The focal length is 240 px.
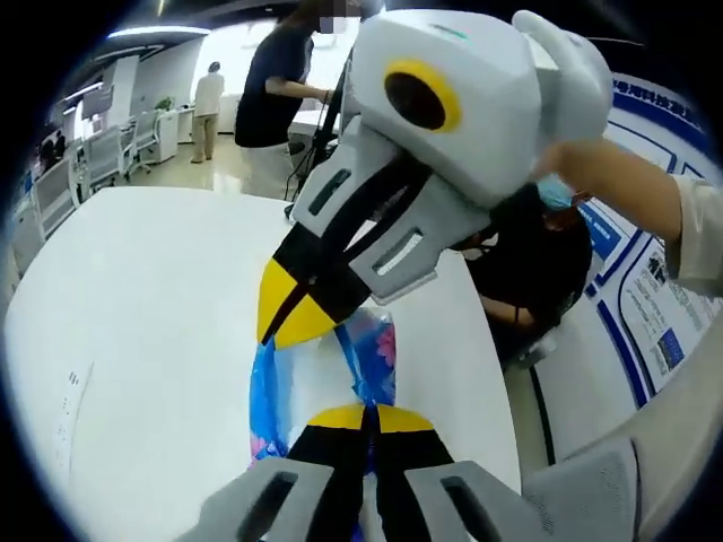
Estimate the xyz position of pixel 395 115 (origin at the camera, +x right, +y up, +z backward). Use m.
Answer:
(0.007, 0.057, -0.060)

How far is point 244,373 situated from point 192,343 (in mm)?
75

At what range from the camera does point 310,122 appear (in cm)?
138.1

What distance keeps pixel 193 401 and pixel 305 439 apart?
19.2cm

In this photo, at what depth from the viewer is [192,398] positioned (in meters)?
0.172

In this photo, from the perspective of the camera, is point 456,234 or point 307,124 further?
point 307,124

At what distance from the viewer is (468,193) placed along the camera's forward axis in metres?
0.078

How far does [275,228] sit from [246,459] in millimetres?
362

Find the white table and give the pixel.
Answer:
(146, 294)

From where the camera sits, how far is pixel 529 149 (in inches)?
1.83

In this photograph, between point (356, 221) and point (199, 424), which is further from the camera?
point (199, 424)

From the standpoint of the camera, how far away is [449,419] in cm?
24.3

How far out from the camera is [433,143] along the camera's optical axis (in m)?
0.063

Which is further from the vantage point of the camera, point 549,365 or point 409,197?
point 549,365

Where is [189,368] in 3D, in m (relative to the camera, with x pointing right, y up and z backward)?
(-0.196, -0.080, -0.190)

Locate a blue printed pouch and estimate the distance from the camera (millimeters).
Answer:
[374,355], 131 millimeters

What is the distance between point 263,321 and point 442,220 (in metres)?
0.099

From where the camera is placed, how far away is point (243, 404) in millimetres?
191

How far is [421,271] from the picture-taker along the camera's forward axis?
9.9 cm
